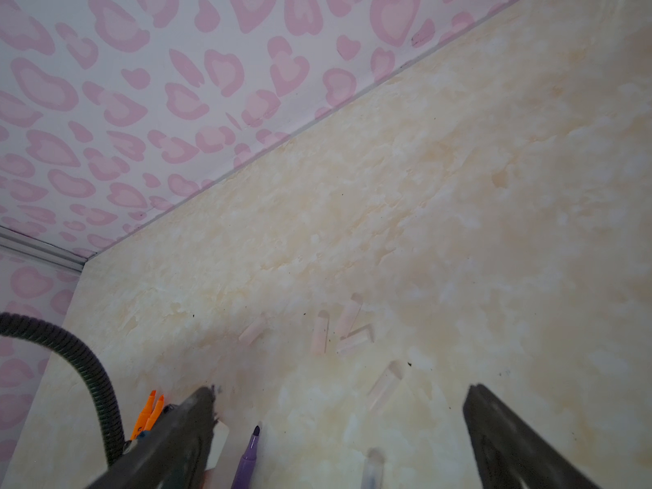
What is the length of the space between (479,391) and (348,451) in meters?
0.207

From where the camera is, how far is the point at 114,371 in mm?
463

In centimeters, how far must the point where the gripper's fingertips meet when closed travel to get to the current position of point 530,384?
19.1

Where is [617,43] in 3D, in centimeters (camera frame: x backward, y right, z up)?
(-27.2, 30.5, 19.6)

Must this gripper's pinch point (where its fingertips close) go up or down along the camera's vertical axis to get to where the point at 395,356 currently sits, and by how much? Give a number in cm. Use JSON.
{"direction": "down", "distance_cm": 4.8}

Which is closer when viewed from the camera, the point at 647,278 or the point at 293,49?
the point at 647,278

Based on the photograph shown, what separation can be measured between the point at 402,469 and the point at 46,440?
1.978ft

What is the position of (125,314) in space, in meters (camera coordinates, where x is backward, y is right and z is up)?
(-0.520, -0.366, -0.121)

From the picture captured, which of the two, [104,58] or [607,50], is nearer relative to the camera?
[607,50]

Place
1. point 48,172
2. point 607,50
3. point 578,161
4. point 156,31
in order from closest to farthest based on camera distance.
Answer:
1. point 578,161
2. point 607,50
3. point 156,31
4. point 48,172

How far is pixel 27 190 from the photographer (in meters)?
0.574

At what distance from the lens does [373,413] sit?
0.805ft

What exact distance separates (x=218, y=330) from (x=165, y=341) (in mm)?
111

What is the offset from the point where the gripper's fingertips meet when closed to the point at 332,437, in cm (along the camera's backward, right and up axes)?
(-16.0, 0.3, -11.8)

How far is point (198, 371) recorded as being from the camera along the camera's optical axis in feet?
1.222

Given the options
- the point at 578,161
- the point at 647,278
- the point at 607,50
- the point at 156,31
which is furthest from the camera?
the point at 156,31

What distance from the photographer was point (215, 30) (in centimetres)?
39.6

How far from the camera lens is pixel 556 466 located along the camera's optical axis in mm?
58

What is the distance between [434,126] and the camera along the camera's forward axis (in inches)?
13.57

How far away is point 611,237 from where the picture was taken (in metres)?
0.210

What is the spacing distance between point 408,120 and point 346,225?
163 mm

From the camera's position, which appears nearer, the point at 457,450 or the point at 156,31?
the point at 457,450

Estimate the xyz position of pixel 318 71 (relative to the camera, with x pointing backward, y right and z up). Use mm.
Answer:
(-450, -12, 264)

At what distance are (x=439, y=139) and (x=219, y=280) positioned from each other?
1.191ft

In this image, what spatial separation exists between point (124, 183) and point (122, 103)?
179 millimetres

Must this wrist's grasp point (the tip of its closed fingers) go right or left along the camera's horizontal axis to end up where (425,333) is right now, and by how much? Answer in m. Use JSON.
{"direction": "right", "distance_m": 0.090}

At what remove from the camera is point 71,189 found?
0.582 m
